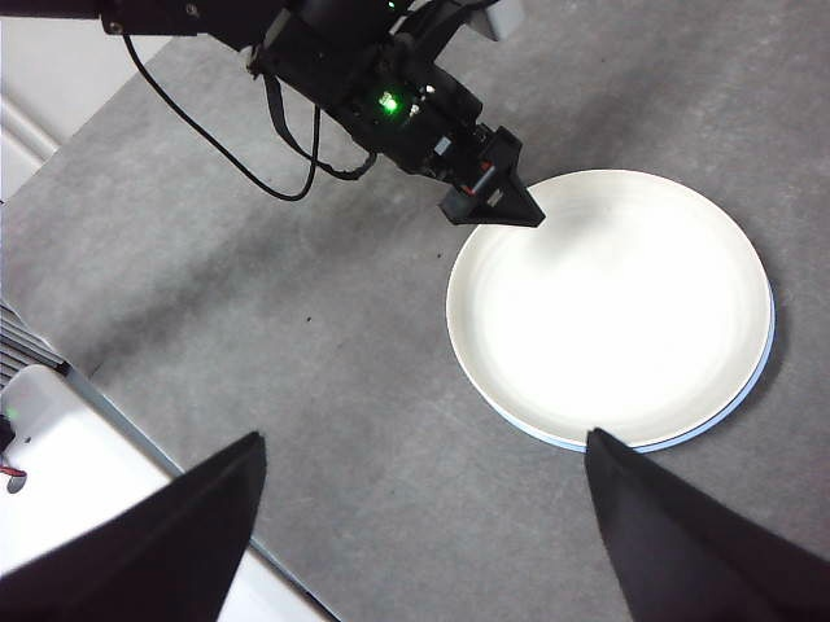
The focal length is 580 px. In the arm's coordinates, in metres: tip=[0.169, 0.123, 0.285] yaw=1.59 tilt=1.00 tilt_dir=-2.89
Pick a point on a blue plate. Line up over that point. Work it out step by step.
Blue plate: pixel (711, 421)
Spot straight below the gripper: (579, 609)
Gap right in the picture: about 0.092 m
Gap up in the picture: about 0.093 m
Picture right, in the arm's axes = (cos(yaw), sin(yaw)) = (cos(1.59), sin(1.59)) = (-0.019, 1.000)
Picture up, in the arm's axes = (-sin(yaw), cos(yaw)) = (-1.000, -0.019)
Move = gap right * picture right + gap up * picture up = 0.092 * (-0.019, 1.000) + 0.093 * (-1.000, -0.019) = (-0.095, 0.090) m
New position = tip + move = (0.169, 0.123) + (-0.095, 0.090) = (0.074, 0.213) m
Distance to move = sqrt((-0.095)^2 + 0.090^2) = 0.131 m
Lined up before moving (within 0.02 m)? 0.131 >= 0.02, so no
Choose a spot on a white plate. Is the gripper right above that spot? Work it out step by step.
White plate: pixel (611, 303)
Spot straight below the gripper: (579, 609)
Gap right in the picture: about 0.051 m
Gap up in the picture: about 0.189 m
Picture right, in the arm's axes = (cos(yaw), sin(yaw)) = (cos(1.59), sin(1.59)) = (-0.019, 1.000)
Picture up, in the arm's axes = (-sin(yaw), cos(yaw)) = (-1.000, -0.019)
Move = gap right * picture right + gap up * picture up = 0.051 * (-0.019, 1.000) + 0.189 * (-1.000, -0.019) = (-0.190, 0.047) m
New position = tip + move = (0.169, 0.123) + (-0.190, 0.047) = (-0.021, 0.170) m
Distance to move = sqrt((-0.190)^2 + 0.047^2) = 0.196 m
Lined up (within 0.02 m)? 0.196 >= 0.02, so no
